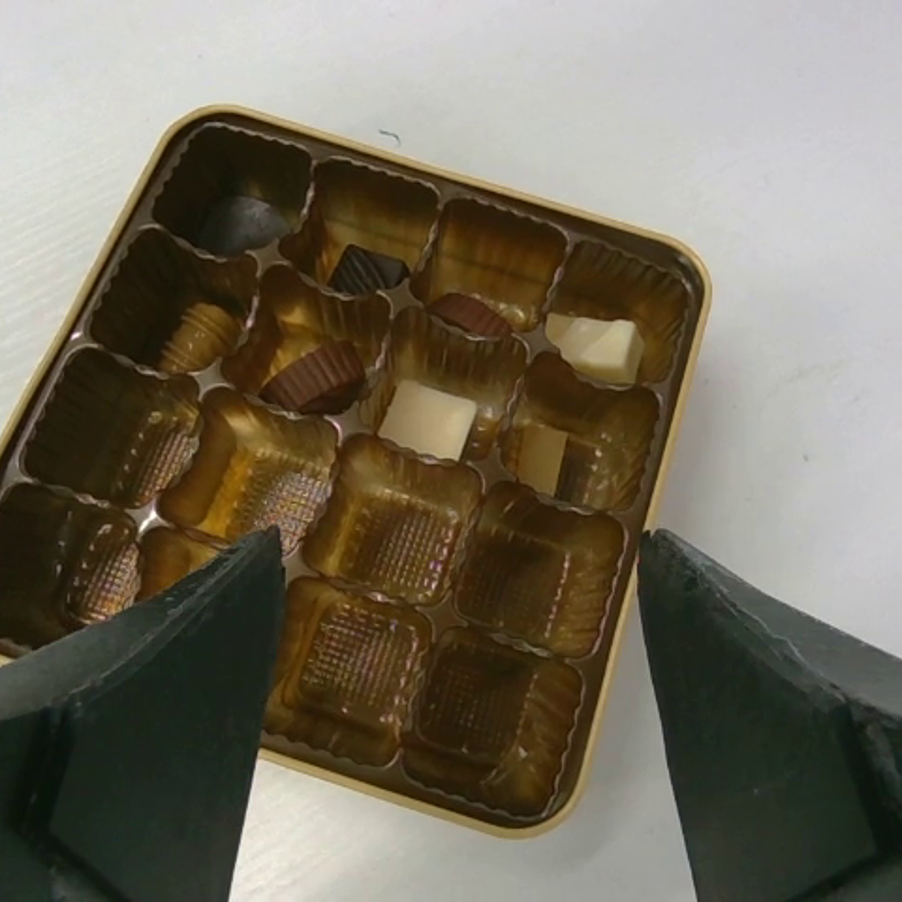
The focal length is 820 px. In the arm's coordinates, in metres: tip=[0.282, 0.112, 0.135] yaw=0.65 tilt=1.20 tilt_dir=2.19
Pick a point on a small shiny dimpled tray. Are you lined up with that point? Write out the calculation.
Small shiny dimpled tray: at (369, 361)
Spot straight below the gripper: (441, 611)
Error right in the picture ≈ -0.024 m
Error up in the picture ≈ 0.080 m
Picture right, in the arm's axes = (cos(yaw), sin(yaw)) = (cos(0.65), sin(0.65)) = (0.796, 0.605)
Picture up, in the arm's axes = (-sin(yaw), cos(yaw)) = (-0.605, 0.796)
Move = error right · picture right + error up · picture up = -0.024 · (0.796, 0.605) + 0.080 · (-0.605, 0.796) = (-0.068, 0.049) m
Goal = tip + move = (0.282, 0.112) + (-0.068, 0.049) = (0.214, 0.161) m
Distance to move = √((-0.068)² + 0.049²) = 0.084 m
Lined up (within 0.02 m)? 0.084 ≥ 0.02, so no
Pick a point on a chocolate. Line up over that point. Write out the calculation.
Chocolate: at (314, 386)
Spot straight below the gripper: (441, 611)
Error right in the picture ≈ -0.041 m
Error up in the picture ≈ 0.070 m
Picture right, in the arm's axes = (cos(yaw), sin(yaw)) = (cos(0.65), sin(0.65)) = (0.796, 0.605)
Picture up, in the arm's axes = (-sin(yaw), cos(yaw)) = (-0.605, 0.796)
Move = error right · picture right + error up · picture up = -0.041 · (0.796, 0.605) + 0.070 · (-0.605, 0.796) = (-0.075, 0.031) m
Goal = tip + move = (0.282, 0.112) + (-0.075, 0.031) = (0.207, 0.143) m
Distance to move = √((-0.075)² + 0.031²) = 0.081 m
Lined up already (within 0.02 m)? 0.081 ≥ 0.02, so no
